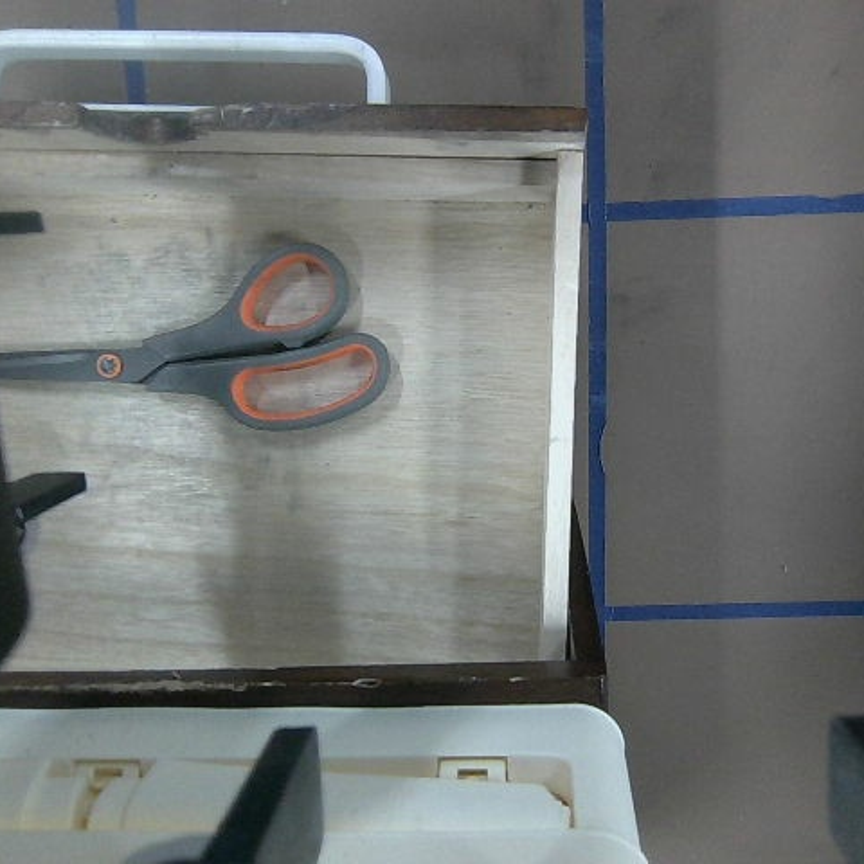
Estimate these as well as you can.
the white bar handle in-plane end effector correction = 8 in to the left, 7 in up.
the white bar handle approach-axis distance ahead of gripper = 7 in.
